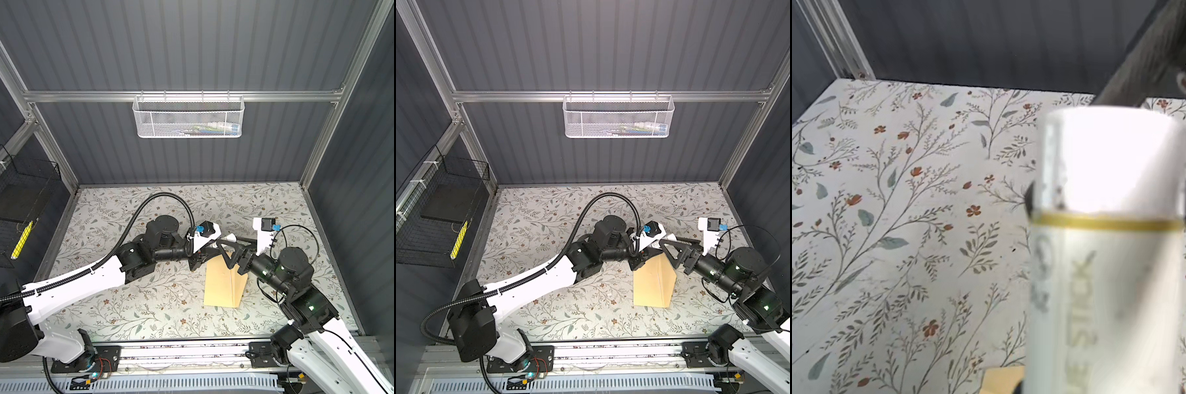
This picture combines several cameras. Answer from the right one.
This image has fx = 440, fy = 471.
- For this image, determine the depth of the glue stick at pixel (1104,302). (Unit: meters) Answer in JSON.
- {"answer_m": 0.062}
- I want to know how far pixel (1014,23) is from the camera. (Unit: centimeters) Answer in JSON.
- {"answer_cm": 61.4}
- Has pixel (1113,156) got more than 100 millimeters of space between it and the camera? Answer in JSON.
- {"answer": false}
